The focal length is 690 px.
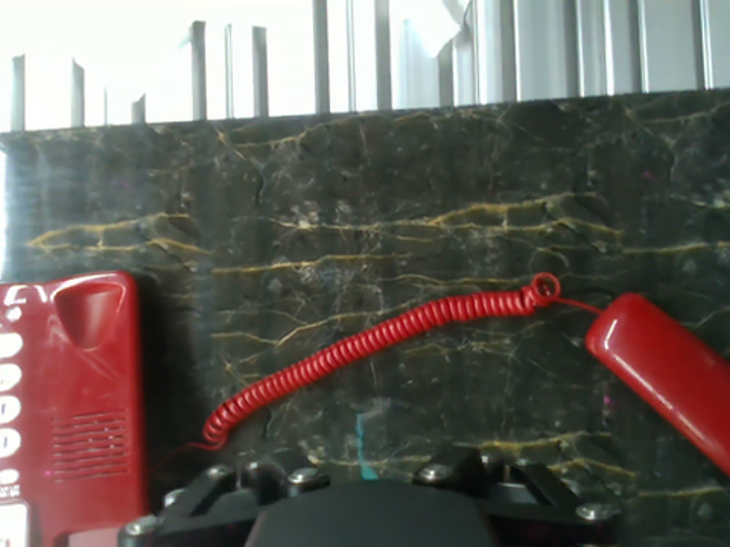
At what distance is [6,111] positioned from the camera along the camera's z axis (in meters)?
0.455

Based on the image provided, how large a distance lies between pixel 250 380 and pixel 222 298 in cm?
5.5

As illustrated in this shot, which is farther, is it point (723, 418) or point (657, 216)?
point (657, 216)

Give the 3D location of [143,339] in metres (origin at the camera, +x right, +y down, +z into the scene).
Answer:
(-0.140, 0.042, 0.441)

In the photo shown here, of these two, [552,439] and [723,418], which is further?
[552,439]

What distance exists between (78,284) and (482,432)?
263mm

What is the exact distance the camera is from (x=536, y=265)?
427 mm

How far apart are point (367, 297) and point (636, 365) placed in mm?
164

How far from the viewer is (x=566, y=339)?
42.4 centimetres

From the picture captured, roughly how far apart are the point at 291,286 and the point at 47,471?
173 millimetres

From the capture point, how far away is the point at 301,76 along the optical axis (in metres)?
0.443

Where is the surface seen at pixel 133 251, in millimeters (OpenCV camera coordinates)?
(-148, -14, 444)

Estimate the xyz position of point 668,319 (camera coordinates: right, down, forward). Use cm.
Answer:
(17.5, 2.7, 39.4)

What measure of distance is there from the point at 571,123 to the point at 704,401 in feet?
0.600

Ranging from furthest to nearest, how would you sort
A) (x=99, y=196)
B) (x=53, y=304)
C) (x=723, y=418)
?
(x=99, y=196) > (x=53, y=304) > (x=723, y=418)

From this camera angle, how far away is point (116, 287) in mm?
421

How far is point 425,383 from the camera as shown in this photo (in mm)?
428

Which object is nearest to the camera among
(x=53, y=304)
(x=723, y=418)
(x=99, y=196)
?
(x=723, y=418)

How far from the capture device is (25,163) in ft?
1.482

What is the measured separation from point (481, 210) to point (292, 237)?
12.1cm

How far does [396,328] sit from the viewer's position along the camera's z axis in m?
0.420

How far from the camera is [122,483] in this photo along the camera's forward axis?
396 mm
